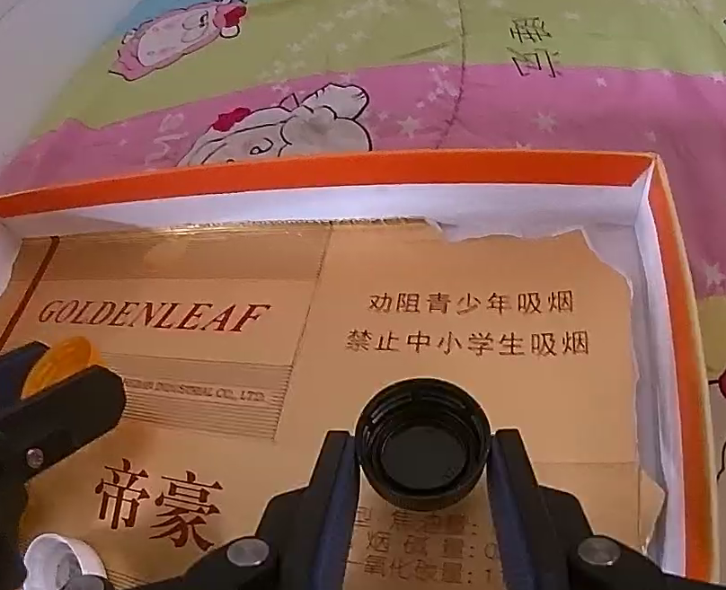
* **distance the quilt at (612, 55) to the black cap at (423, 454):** 8.6 inches
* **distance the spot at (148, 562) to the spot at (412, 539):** 3.2 inches
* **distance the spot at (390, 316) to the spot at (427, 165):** 2.0 inches
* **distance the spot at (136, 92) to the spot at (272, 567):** 12.6 inches
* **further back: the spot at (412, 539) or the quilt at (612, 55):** The quilt at (612, 55)
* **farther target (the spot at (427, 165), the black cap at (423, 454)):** The spot at (427, 165)
